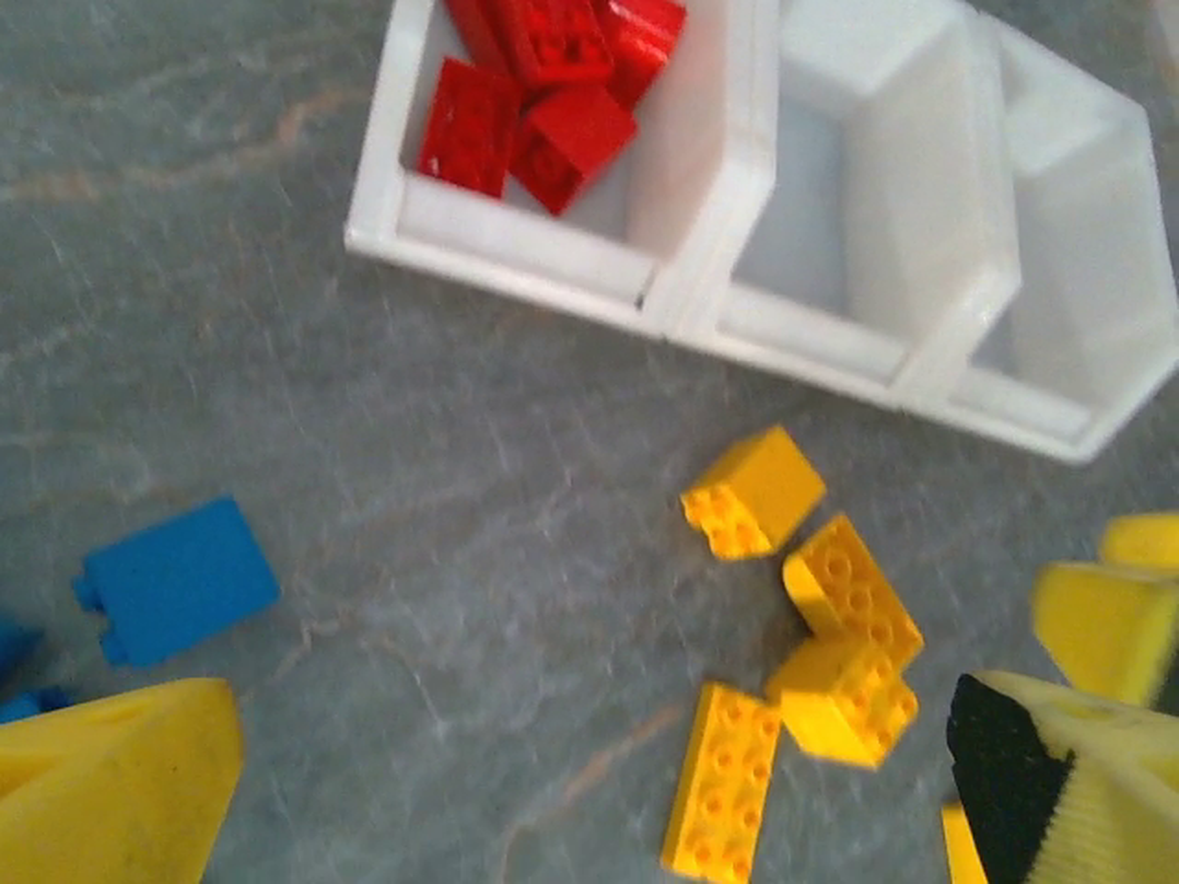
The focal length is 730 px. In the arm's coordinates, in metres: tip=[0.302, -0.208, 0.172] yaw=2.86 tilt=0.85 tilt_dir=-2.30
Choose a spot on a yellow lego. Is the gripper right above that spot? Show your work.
Yellow lego: pixel (710, 842)
Spot straight below the gripper: (375, 684)
Error right in the image ≈ 0.115 m
Error up in the image ≈ -0.054 m
Image right, in the arm's axes = (cos(yaw), sin(yaw)) = (cos(2.86), sin(2.86)) = (-0.961, 0.278)
Image up, in the arm's axes = (-sin(yaw), cos(yaw)) = (-0.278, -0.961)
Move = error right × image right + error up × image up = 0.115 × (-0.961, 0.278) + (-0.054) × (-0.278, -0.961) = (-0.096, 0.084) m
Target = tip + move = (0.302, -0.208) + (-0.096, 0.084) = (0.206, -0.124) m
Distance to move = √((-0.096)² + 0.084²) = 0.128 m
Lined up (within 0.02 m)? 0.128 ≥ 0.02, so no
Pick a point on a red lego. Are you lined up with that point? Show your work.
Red lego: pixel (476, 102)
Spot straight below the gripper: (375, 684)
Error right in the image ≈ 0.016 m
Error up in the image ≈ 0.210 m
Image right, in the arm's axes = (cos(yaw), sin(yaw)) = (cos(2.86), sin(2.86)) = (-0.961, 0.278)
Image up, in the arm's axes = (-sin(yaw), cos(yaw)) = (-0.278, -0.961)
Move = error right × image right + error up × image up = 0.016 × (-0.961, 0.278) + 0.210 × (-0.278, -0.961) = (-0.074, -0.197) m
Target = tip + move = (0.302, -0.208) + (-0.074, -0.197) = (0.228, -0.405) m
Distance to move = √((-0.074)² + (-0.197)²) = 0.210 m
Lined up (within 0.02 m)? 0.210 ≥ 0.02, so no
